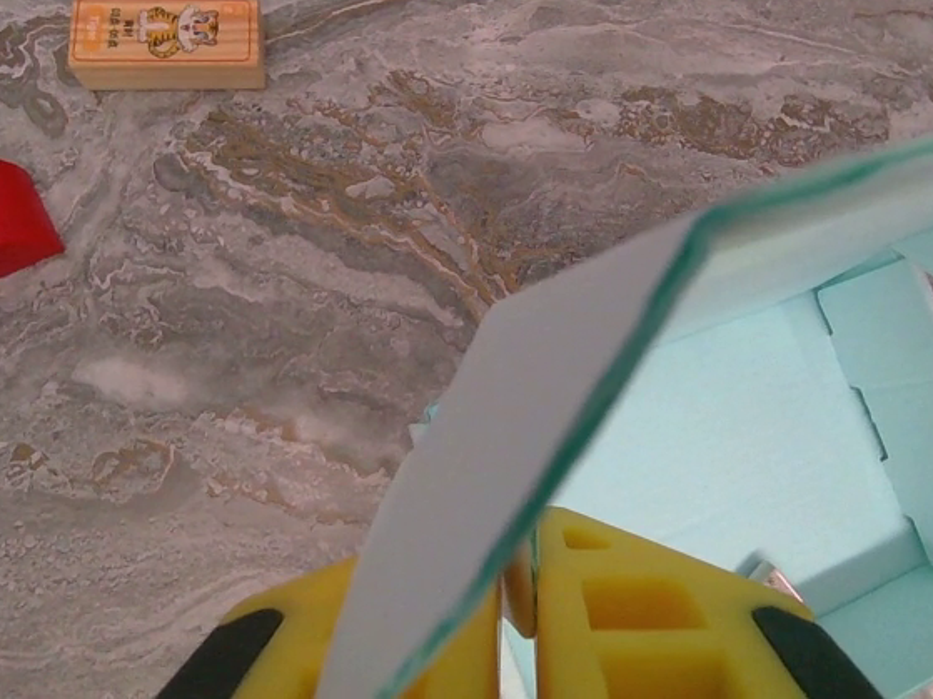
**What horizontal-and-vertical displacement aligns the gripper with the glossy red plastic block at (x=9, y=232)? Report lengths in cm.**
Left 14.9 centimetres; up 0.7 centimetres.

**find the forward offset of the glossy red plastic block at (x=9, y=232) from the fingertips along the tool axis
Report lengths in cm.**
About 11.0 centimetres.

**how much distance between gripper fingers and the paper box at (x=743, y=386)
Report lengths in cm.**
About 15.0 centimetres.

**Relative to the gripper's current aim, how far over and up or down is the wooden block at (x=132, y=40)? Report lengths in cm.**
Left 12.9 centimetres; up 5.6 centimetres.

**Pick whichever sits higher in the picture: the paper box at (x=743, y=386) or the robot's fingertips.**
The paper box at (x=743, y=386).

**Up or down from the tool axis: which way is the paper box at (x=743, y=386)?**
Down.

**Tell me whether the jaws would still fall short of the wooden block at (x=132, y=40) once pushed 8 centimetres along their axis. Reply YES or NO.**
YES.

